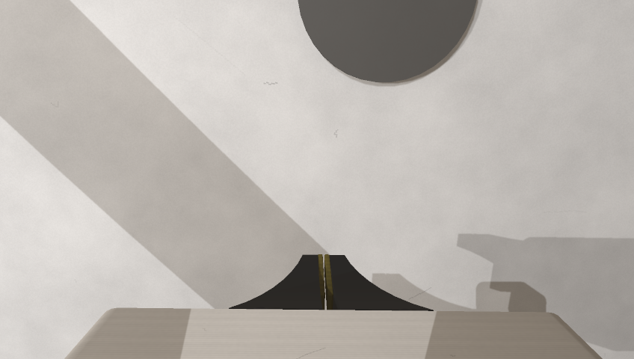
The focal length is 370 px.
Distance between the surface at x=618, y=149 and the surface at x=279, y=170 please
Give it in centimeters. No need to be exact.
~20 cm.
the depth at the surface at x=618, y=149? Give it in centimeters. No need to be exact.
~22 cm.
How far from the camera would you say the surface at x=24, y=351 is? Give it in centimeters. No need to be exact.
~25 cm.
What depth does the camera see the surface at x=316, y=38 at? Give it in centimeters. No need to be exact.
~20 cm.
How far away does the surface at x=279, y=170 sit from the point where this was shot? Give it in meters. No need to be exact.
~0.22 m.
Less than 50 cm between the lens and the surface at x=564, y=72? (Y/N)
Y.
